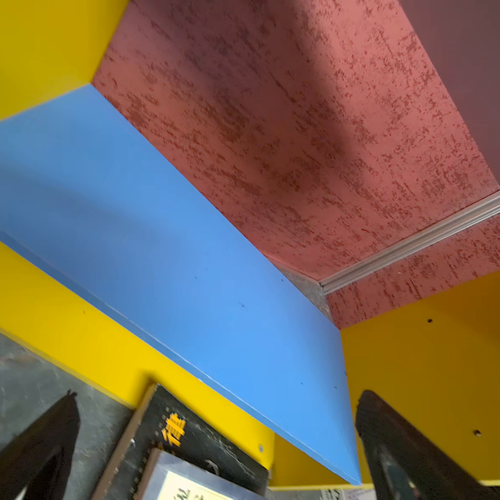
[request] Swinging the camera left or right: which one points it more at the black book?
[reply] left
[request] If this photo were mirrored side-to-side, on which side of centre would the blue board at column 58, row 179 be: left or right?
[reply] right
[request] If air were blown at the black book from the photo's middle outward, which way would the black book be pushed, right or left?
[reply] left
